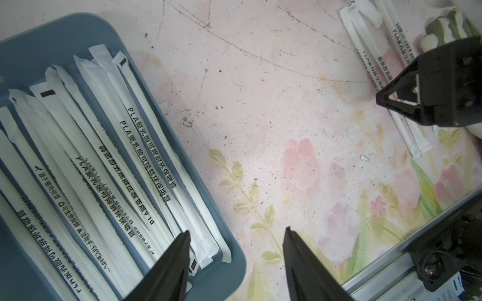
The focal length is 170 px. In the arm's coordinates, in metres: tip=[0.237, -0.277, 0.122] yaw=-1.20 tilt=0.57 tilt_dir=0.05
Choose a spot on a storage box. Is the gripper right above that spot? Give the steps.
Storage box: at (78, 31)
Spot straight below the gripper: (220, 200)
Gap right in the image ≈ -0.130 m
Gap up in the image ≈ 0.150 m
Image right, in the arm's axes = (cos(yaw), sin(yaw)) = (cos(-1.20), sin(-1.20)) = (0.362, -0.932)
Image up, in the arm's axes = (-sin(yaw), cos(yaw)) = (0.932, 0.362)
Move = gap right × image right + gap up × image up = -0.130 × (0.362, -0.932) + 0.150 × (0.932, 0.362) = (0.093, 0.175) m
Target = tip + move = (0.237, -0.277) + (0.093, 0.175) = (0.330, -0.102) m
Distance to move = √(0.093² + 0.175²) = 0.198 m
Lined up (within 0.02 m)? 0.198 ≥ 0.02, so no
